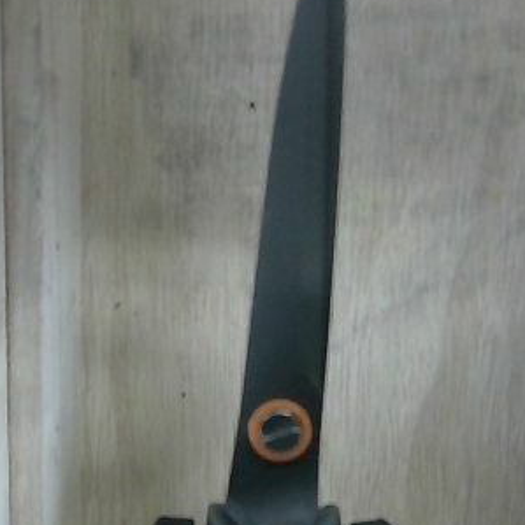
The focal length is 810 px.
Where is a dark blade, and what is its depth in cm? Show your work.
Position in the image: (274, 499)
Edges: (261, 232), (331, 237)
Apparent size = √((331 − 261)² + (237 − 232)²) = 70 px
True size ≈ 1.2 cm
Depth = focal length × true size / apparent size = 810 × 1.2 / 70 = 13.9 cm
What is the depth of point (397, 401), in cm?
23.7
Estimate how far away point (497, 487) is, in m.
0.239
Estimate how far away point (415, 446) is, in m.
0.239
